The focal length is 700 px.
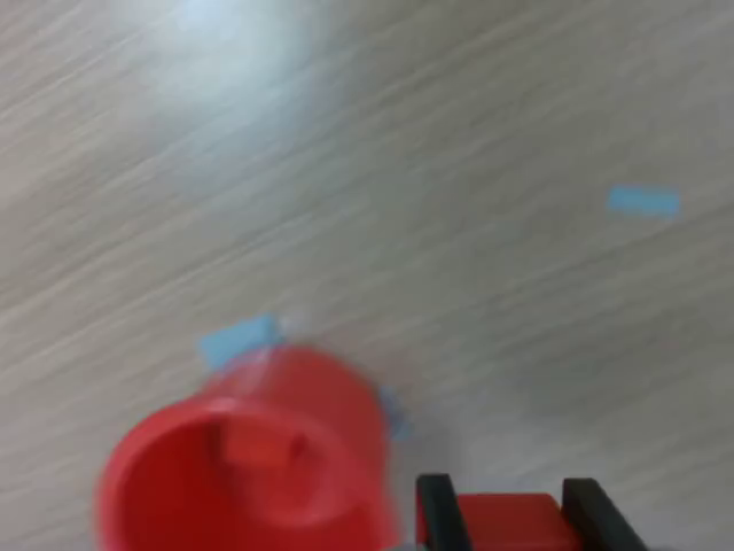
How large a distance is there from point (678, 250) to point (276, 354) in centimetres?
14.9

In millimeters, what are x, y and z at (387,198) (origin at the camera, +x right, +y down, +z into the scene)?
(8, -29, 256)

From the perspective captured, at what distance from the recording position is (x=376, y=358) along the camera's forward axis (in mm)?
274

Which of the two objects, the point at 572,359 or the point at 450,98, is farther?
the point at 572,359

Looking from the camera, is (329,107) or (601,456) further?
(601,456)

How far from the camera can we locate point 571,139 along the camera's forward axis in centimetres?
24.3

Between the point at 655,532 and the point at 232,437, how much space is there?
17.0cm

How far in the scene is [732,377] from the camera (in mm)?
259

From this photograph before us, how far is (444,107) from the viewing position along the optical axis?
0.245m

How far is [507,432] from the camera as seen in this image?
0.276 m

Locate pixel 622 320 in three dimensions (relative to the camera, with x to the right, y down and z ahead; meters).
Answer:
(0.094, 0.016, 0.258)

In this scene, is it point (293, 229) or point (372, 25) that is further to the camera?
point (293, 229)

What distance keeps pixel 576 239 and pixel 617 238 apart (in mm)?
14

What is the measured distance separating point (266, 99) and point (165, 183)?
0.050m

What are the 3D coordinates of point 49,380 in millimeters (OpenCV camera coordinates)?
(-131, 43, 294)

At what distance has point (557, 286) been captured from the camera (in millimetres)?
257

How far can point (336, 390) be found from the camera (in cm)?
24.5

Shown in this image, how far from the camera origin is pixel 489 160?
24.8 cm

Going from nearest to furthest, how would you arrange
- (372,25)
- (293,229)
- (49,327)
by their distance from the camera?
1. (372,25)
2. (293,229)
3. (49,327)

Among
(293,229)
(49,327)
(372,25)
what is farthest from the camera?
(49,327)

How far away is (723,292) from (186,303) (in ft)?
0.653

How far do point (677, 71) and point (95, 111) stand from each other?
0.204 metres

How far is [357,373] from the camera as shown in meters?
0.275
